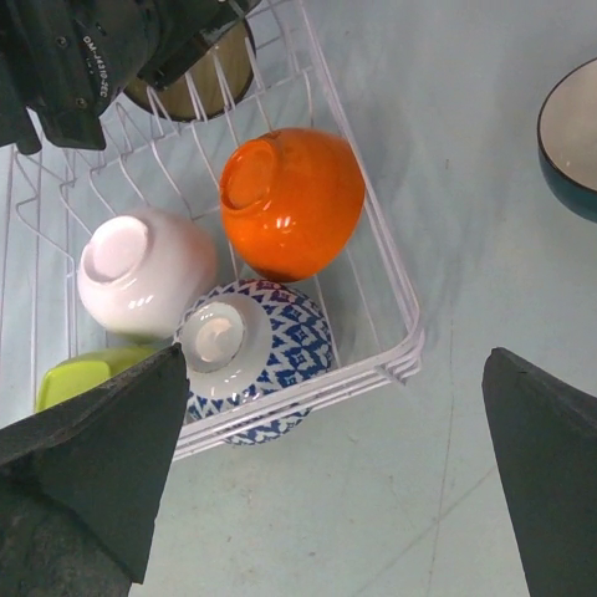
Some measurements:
**Question:** From the jaws, how far left or right is the blue-and-white patterned bowl at [251, 336]?
A: 0.05 m to the left
B: 0.05 m to the right
**Answer:** A: 0.05 m to the left

**Question:** Check whether the orange bowl at [292, 179] lies right of the TCP.
A: Yes
B: No
**Answer:** B: No

**Question:** If the end effector travels 0.06 m straight along where it's pointed, does it stop short of the blue-and-white patterned bowl at [251, 336]?
A: No
B: Yes
**Answer:** B: Yes

**Question:** From this vantage point, how far off is the orange bowl at [292, 179]?
A: 0.35 m
B: 0.73 m
**Answer:** A: 0.35 m

